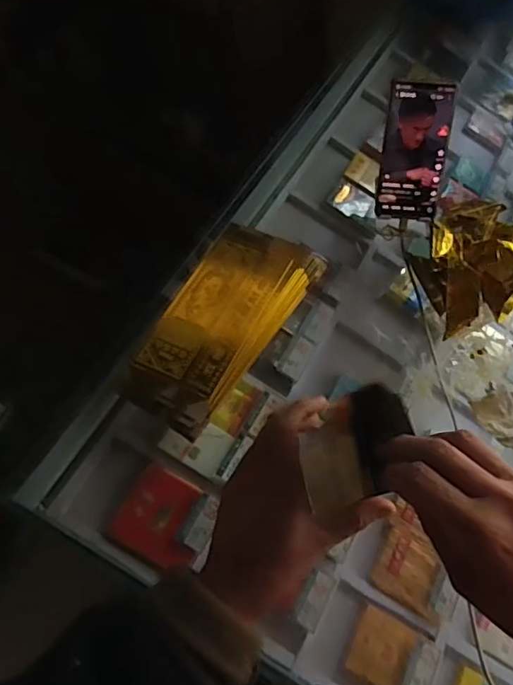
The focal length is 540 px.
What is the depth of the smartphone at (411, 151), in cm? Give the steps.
Edges: (425, 82), (404, 221)
Physical size across the view: about 16.5 cm
Apparent size = sqrt((425 - 404)^2 + (221 - 82)^2) = 141 px
Distance from the camera = focal length * physical size / apparent size = 540 * 16.5 / 141 = 63.2 cm
